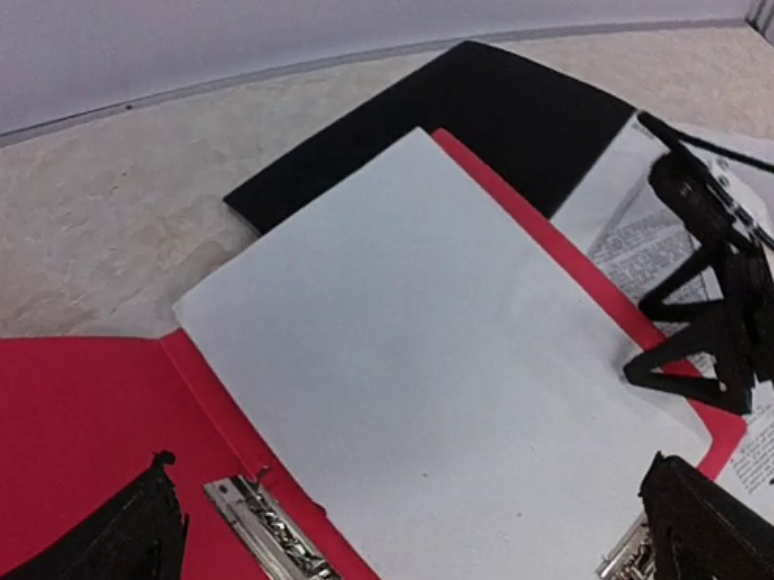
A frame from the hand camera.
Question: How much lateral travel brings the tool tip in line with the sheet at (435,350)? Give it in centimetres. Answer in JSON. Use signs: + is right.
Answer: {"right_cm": 1.8}

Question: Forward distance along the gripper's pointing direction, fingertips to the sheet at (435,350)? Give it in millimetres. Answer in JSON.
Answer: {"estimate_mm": 190}

